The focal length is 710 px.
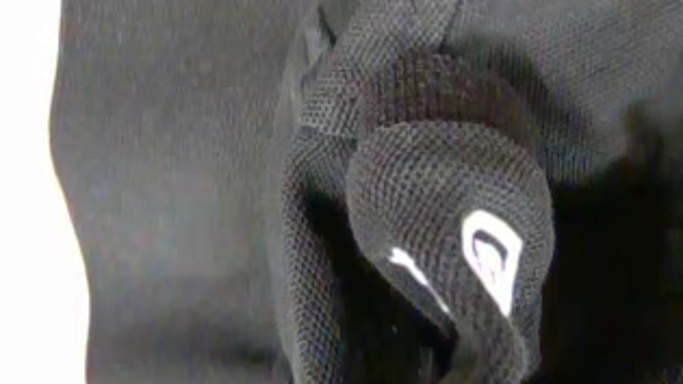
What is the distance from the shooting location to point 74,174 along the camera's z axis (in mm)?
196

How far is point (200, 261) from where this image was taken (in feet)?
0.678

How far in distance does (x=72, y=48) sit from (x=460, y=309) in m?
0.127

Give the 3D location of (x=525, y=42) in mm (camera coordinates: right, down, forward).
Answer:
(32, -26, 118)

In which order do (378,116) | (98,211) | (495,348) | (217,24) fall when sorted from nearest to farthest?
(495,348)
(378,116)
(217,24)
(98,211)

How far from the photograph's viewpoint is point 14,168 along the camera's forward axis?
0.199 metres

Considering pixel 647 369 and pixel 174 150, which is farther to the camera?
pixel 174 150

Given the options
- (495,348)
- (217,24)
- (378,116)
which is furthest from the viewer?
(217,24)

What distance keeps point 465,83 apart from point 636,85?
36 millimetres

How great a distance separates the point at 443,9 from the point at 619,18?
0.033m

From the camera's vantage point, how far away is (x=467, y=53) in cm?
11.7

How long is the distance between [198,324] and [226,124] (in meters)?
0.069

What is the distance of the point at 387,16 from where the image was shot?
116 millimetres

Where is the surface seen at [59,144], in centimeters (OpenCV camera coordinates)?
(-7.0, -1.3, 19.1)

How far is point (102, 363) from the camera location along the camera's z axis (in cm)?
23.5

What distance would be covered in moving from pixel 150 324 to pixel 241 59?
0.303ft

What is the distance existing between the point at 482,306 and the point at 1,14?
5.45 inches

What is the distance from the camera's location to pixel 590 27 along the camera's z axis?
119 mm

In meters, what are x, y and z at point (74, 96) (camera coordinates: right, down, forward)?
(-0.064, -0.024, 0.184)

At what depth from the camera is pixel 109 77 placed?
18.1 centimetres

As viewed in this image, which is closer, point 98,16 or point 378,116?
point 378,116

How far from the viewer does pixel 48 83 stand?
0.599 feet

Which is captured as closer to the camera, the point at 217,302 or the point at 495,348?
the point at 495,348
